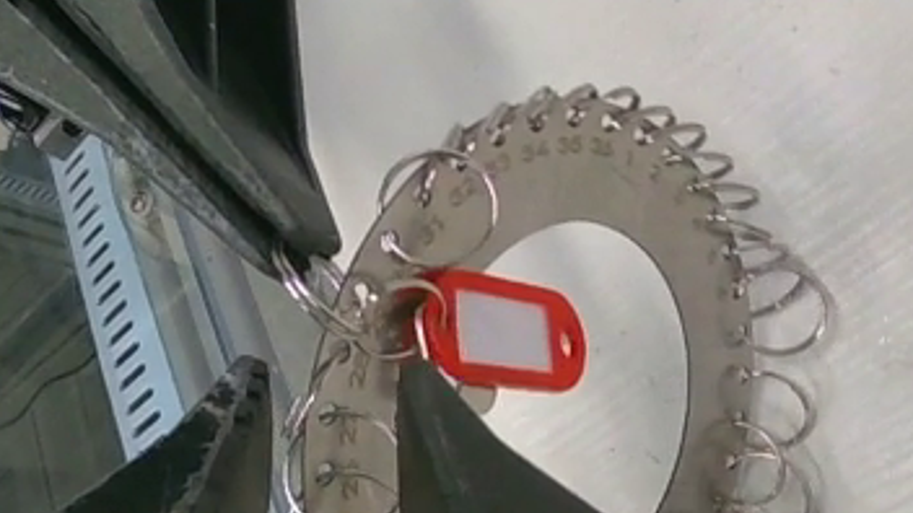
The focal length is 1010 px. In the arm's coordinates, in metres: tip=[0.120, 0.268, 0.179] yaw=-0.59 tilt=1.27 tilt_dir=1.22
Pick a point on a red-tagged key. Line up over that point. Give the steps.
Red-tagged key: at (504, 335)
Spot straight below the gripper: (706, 469)
Gap right in the image ≈ 0.004 m
Gap up in the image ≈ 0.014 m
Image right, in the arm's axes = (cos(yaw), sin(yaw)) = (cos(-0.59), sin(-0.59)) = (0.831, -0.556)
Image up, in the arm's axes = (-sin(yaw), cos(yaw)) = (0.556, 0.831)
Move = gap right × image right + gap up × image up = 0.004 × (0.831, -0.556) + 0.014 × (0.556, 0.831) = (0.011, 0.009) m
New position = tip + move = (0.120, 0.268) + (0.011, 0.009) = (0.131, 0.277) m
Distance to move = √(0.011² + 0.009²) = 0.014 m
Lined up to begin with (within 0.02 m)? 0.014 < 0.02, so yes
